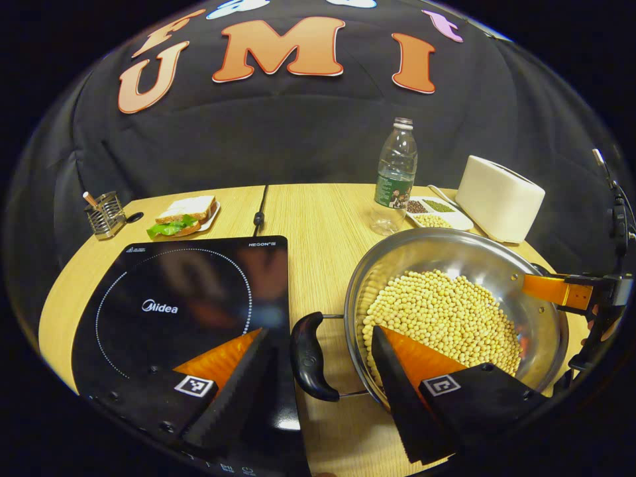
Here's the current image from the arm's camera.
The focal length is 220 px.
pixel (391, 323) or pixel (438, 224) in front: pixel (391, 323)
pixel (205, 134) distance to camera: 0.498 metres
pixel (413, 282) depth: 0.252 metres
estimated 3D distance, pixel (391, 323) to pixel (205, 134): 0.684 metres
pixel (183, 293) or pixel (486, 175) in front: pixel (183, 293)
